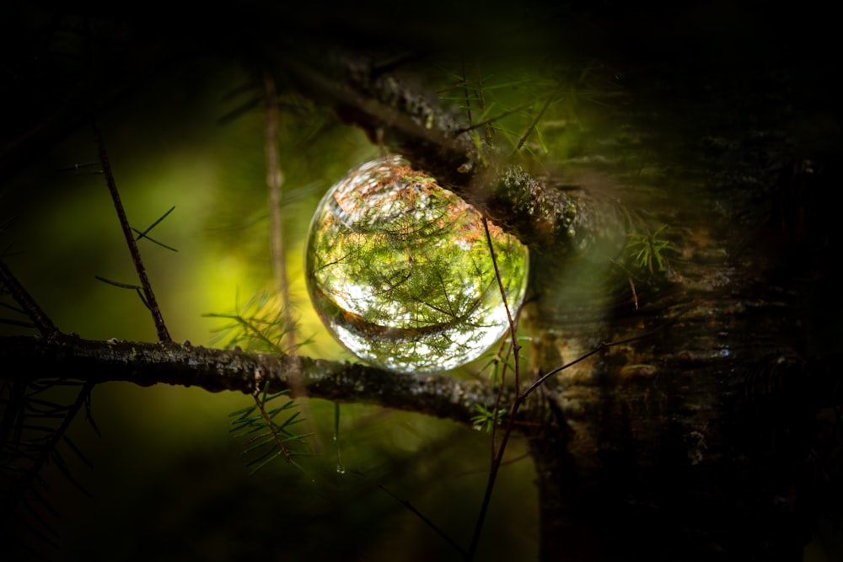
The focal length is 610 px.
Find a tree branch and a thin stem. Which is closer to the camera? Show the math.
Tree branch: at (460, 157), depth ≈ 19.0 cm
Thin stem: at (276, 202), depth ≈ 25.6 cm
Comparison: 19.0 < 25.6
Answer: tree branch
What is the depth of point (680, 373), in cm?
27.7
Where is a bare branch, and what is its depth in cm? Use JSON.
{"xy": [130, 239], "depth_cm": 21.5}
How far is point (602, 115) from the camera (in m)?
0.30
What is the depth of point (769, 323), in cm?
28.2
